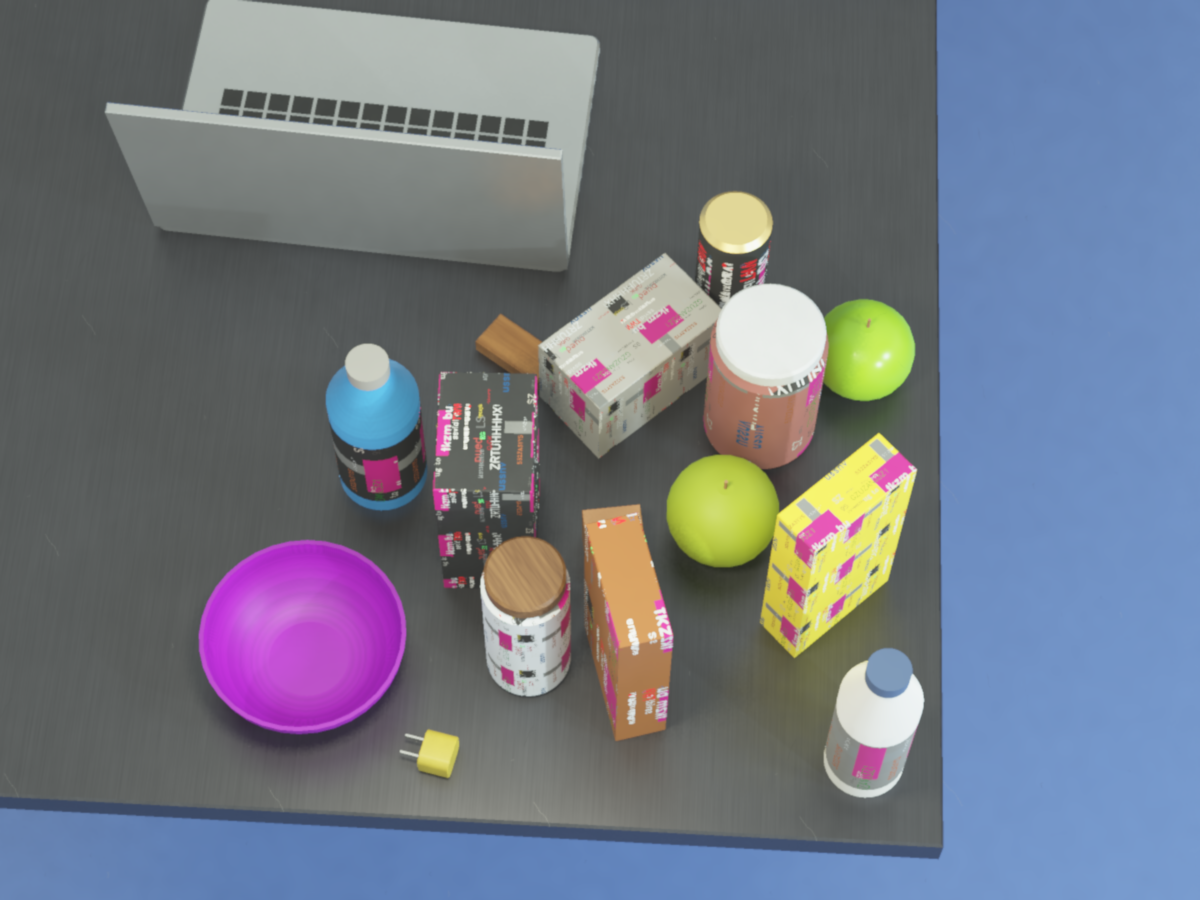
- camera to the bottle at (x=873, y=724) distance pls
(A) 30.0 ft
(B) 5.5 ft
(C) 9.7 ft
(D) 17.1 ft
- B
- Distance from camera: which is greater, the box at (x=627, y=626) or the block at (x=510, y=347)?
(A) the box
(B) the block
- B
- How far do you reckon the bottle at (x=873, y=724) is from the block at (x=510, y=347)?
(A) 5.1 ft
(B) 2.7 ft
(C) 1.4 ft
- C
